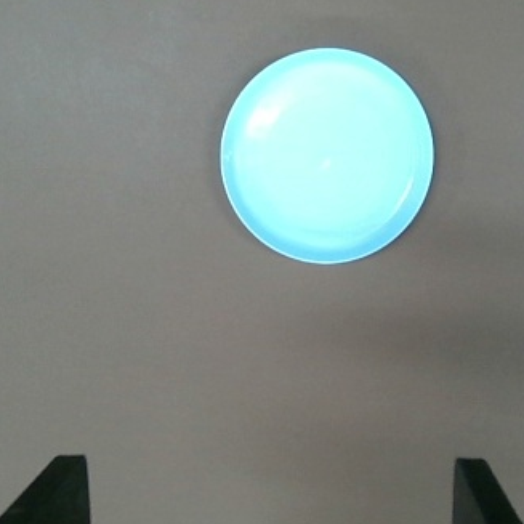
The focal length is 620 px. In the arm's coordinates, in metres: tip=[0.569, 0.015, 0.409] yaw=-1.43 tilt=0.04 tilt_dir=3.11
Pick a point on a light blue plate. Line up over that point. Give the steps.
Light blue plate: at (327, 138)
Where the gripper would land: (302, 267)
Error right in the image ≈ 0.025 m
Error up in the image ≈ 0.116 m
Image right, in the arm's axes = (cos(yaw), sin(yaw)) = (cos(-1.43), sin(-1.43)) = (0.140, -0.990)
Image up, in the arm's axes = (-sin(yaw), cos(yaw)) = (0.990, 0.140)
Move = error right × image right + error up × image up = 0.025 × (0.140, -0.990) + 0.116 × (0.990, 0.140) = (0.118, -0.009) m
Target = tip + move = (0.569, 0.015) + (0.118, -0.009) = (0.687, 0.006) m
Distance to move = √(0.118² + (-0.009)²) = 0.118 m
Already lined up (within 0.02 m)? 0.118 ≥ 0.02, so no
